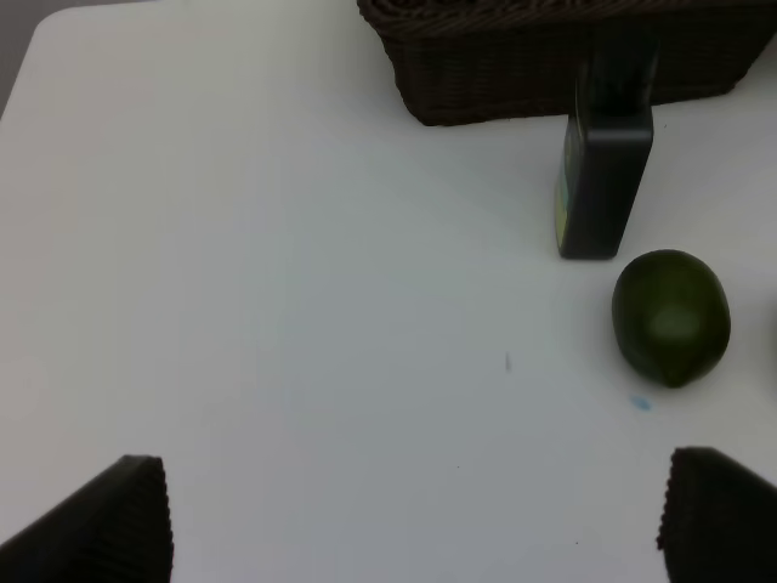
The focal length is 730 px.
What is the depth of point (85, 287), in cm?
44.8
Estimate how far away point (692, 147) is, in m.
0.497
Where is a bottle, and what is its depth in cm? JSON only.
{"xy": [608, 142], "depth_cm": 36.8}
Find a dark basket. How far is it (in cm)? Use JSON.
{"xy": [474, 61], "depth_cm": 46.1}
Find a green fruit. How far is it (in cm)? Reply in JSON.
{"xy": [670, 306], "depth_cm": 37.1}
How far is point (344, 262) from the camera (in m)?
0.452
